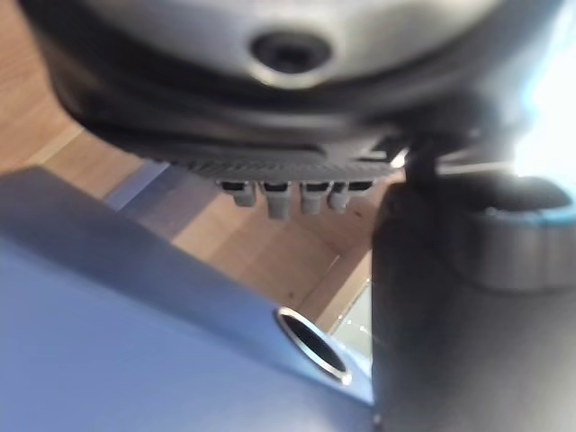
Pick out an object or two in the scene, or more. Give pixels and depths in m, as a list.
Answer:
- blue folder (135, 342): 0.059 m

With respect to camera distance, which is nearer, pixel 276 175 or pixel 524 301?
pixel 524 301

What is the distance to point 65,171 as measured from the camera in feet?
1.142

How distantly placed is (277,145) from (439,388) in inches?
2.38

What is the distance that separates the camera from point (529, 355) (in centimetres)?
4.9

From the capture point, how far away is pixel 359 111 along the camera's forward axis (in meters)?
0.050

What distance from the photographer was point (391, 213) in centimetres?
6.1

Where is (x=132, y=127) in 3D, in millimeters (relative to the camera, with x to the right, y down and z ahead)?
(-33, -21, 53)

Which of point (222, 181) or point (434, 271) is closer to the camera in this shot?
point (434, 271)

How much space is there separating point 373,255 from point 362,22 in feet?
0.148

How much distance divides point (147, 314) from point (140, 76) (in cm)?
5.3

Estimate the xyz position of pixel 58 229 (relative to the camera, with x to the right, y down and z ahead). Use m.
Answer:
(-0.065, -0.001, 0.072)

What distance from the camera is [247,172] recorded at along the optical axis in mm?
71

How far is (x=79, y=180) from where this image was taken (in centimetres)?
37.1

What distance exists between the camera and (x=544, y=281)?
4.6 centimetres

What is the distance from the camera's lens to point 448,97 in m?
0.048

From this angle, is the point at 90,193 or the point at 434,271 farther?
the point at 90,193

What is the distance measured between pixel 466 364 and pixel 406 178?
1.54 inches
